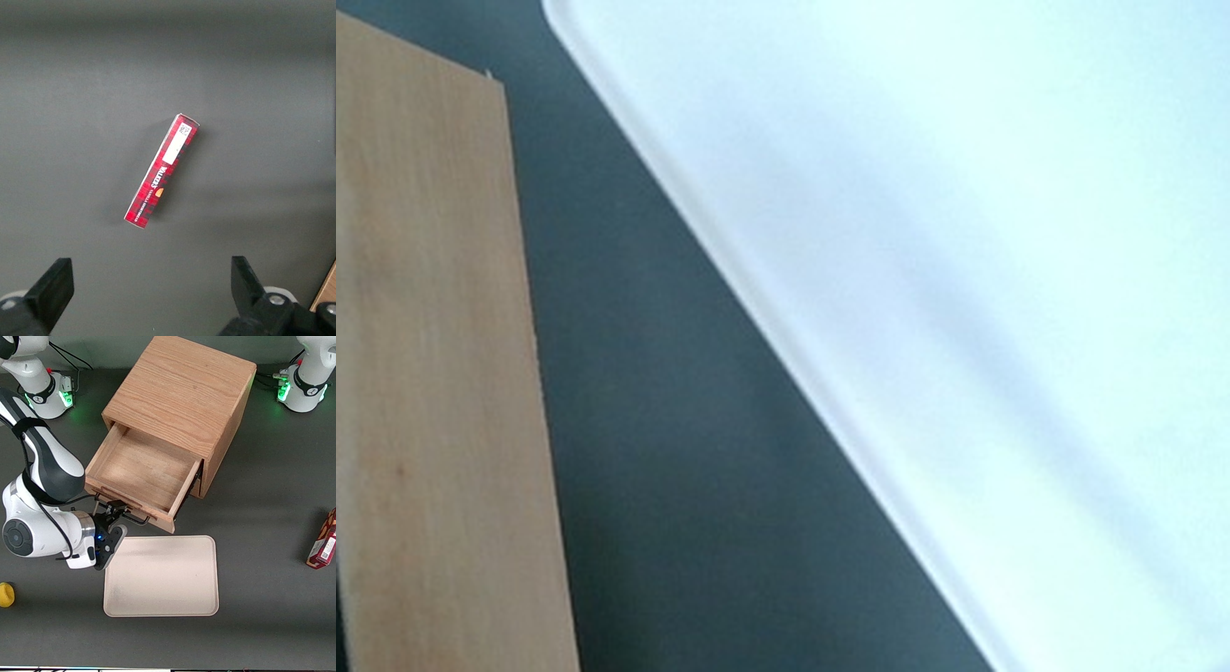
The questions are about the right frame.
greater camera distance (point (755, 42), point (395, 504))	point (755, 42)
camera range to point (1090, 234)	33.1 centimeters
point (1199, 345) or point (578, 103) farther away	point (578, 103)
